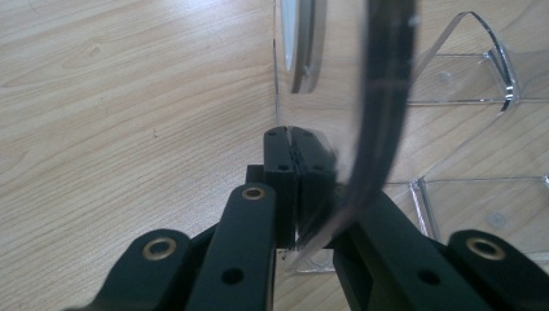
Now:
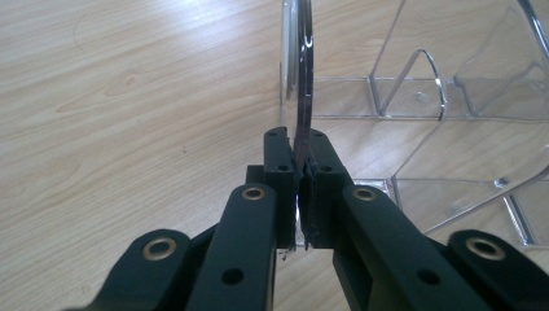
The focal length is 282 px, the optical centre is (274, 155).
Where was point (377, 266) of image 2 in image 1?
on the gripper
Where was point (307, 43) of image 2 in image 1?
moved
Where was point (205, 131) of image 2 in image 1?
[181, 112]
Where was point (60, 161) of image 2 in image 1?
[3, 146]
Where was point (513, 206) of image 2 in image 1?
out of view
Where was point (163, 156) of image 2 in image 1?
[129, 141]
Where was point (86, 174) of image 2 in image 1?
[34, 162]
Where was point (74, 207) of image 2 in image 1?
[17, 204]
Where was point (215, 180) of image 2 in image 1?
[191, 172]
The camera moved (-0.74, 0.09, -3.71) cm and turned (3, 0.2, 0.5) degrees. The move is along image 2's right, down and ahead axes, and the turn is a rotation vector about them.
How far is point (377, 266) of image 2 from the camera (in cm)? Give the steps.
In image 1: it moves with the camera, so can't triangulate
Estimated depth ≈ 5.7 cm
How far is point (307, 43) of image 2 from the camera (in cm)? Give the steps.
In image 1: it moved, so can't triangulate
Estimated depth ≈ 7.9 cm
